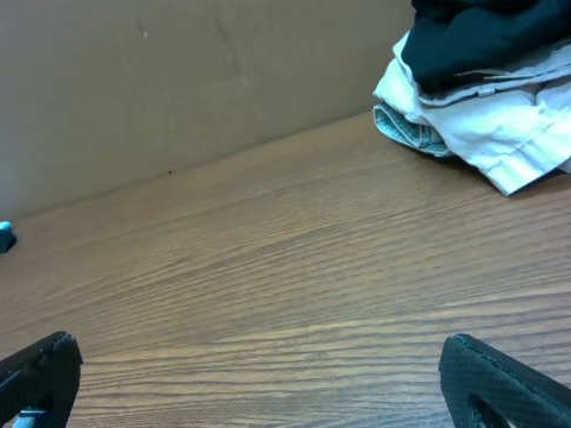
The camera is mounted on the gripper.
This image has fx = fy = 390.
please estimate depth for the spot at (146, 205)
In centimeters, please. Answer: About 58.8 centimeters.
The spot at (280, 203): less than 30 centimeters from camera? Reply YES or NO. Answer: NO.
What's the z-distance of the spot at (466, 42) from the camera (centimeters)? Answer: Somewhere near 32.1 centimeters.
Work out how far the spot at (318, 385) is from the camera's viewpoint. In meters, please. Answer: I'd estimate 0.257 meters.
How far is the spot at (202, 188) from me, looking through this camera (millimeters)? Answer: The spot at (202, 188) sits about 566 millimeters away.
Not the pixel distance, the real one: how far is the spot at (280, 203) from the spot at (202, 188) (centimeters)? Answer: It comes to 16.2 centimeters.
